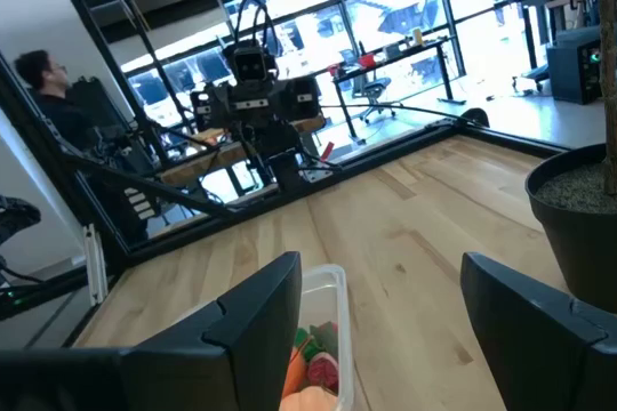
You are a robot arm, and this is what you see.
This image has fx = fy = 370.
What side-to-side motion aligns the claw with the stem in centimetres? Roughly is fine. Format: JSON Positive means right. -> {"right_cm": 17}
find the forward offset of the stem from the fingertips along the gripper's axis
(in centimetres) Roughly is fine. Format: JSON -> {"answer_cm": 16}
